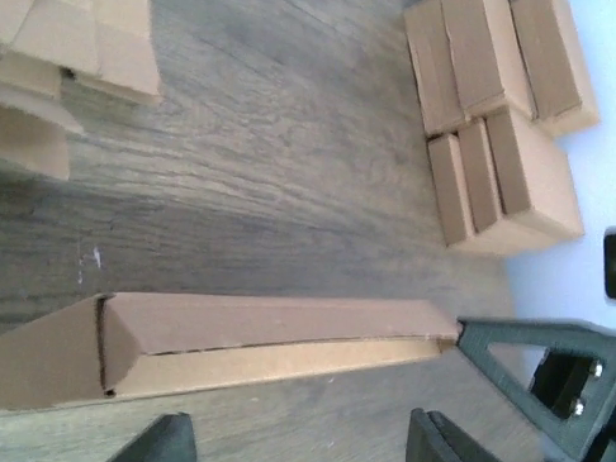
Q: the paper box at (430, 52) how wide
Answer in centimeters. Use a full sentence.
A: The real width of the paper box at (430, 52) is roughly 4.9 cm.
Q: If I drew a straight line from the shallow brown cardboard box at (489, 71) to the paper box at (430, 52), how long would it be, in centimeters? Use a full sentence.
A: distance from the shallow brown cardboard box at (489, 71) to the paper box at (430, 52) is roughly 9.0 cm
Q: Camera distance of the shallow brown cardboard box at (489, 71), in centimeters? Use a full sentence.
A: The depth of the shallow brown cardboard box at (489, 71) is 58.5 cm.
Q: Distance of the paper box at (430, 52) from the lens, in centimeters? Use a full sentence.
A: From the lens, the paper box at (430, 52) is about 63.9 cm away.
